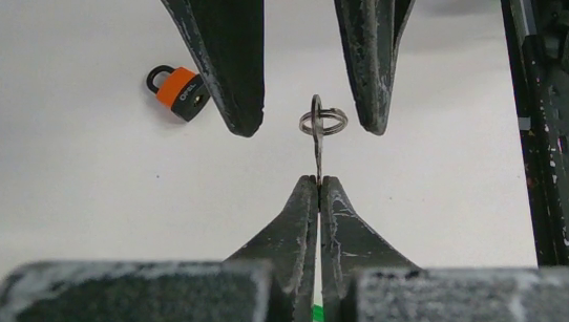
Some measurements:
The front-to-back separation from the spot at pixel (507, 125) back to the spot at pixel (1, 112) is 12.0 centimeters.
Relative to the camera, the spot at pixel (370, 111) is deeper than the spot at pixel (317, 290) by 4.1 centimeters.
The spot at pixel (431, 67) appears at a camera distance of 42.2 centimeters.
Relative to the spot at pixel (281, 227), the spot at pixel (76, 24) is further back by 42.9 centimeters.
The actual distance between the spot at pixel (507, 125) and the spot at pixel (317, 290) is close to 37.4 centimeters.
